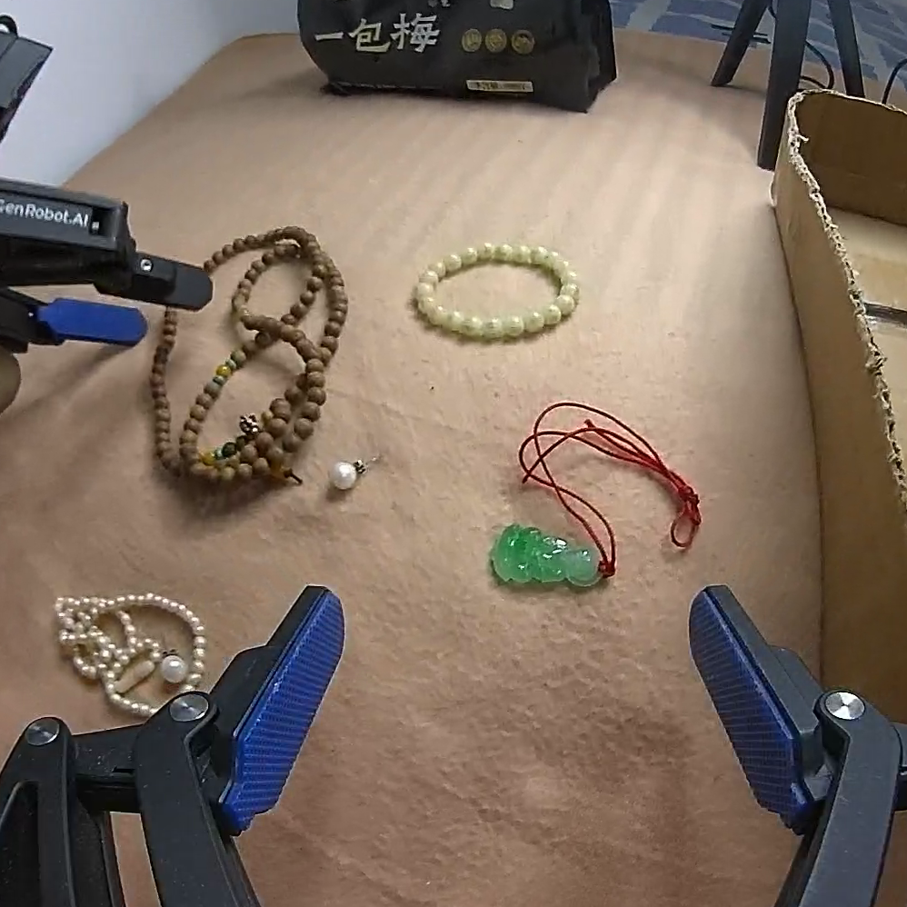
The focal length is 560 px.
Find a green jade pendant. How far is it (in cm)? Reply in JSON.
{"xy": [543, 558], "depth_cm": 15.2}
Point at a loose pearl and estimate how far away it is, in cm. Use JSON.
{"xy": [343, 473], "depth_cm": 17.0}
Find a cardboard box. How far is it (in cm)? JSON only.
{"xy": [827, 351], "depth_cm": 14.8}
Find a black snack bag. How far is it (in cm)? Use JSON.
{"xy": [453, 14], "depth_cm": 28.8}
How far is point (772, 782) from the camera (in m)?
0.07
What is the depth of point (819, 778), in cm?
5.9
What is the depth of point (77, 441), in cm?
19.6
